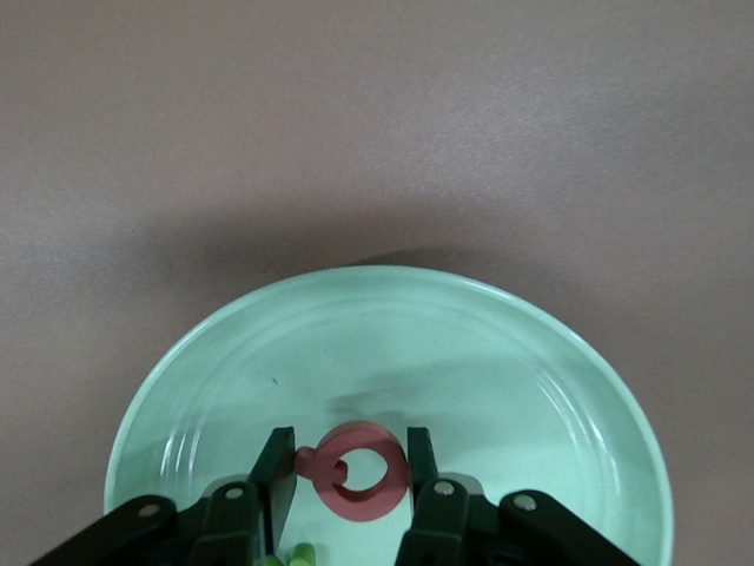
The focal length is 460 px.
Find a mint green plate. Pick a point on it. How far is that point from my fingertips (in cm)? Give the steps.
Where the fingertips would meet: pixel (349, 451), depth ≈ 16.4 cm
Mint green plate: pixel (394, 347), depth ≈ 16.7 cm
Ahead = object depth − fingertip depth = 16.7 − 16.4 = 0.3 cm
Right of the fingertips ≈ 1.6 cm
Down from the fingertips ≈ -3.7 cm
Total distance = √(ahead² + right² + down²) = √(0.3² + 1.6² + (-3.7)²) = 4.0 cm
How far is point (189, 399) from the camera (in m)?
0.167
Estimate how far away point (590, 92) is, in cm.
15.3
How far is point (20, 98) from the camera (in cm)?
16.2
